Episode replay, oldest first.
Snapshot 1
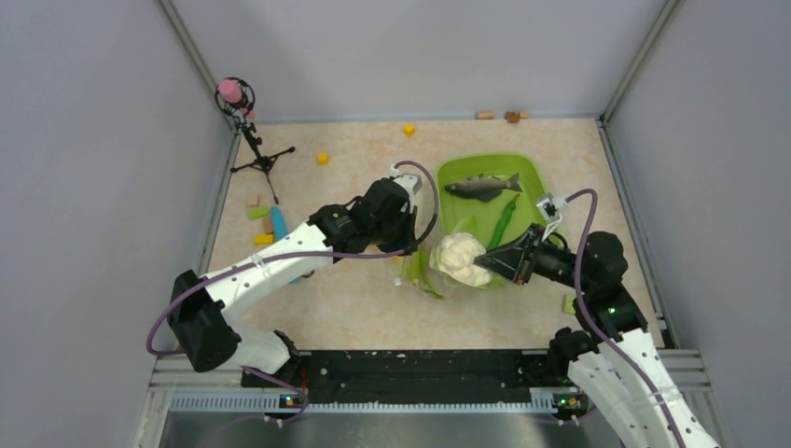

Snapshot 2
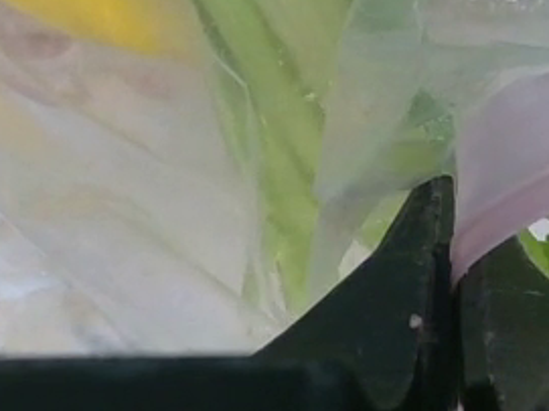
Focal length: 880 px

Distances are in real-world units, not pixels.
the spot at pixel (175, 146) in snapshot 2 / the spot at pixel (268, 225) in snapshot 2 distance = 42 mm
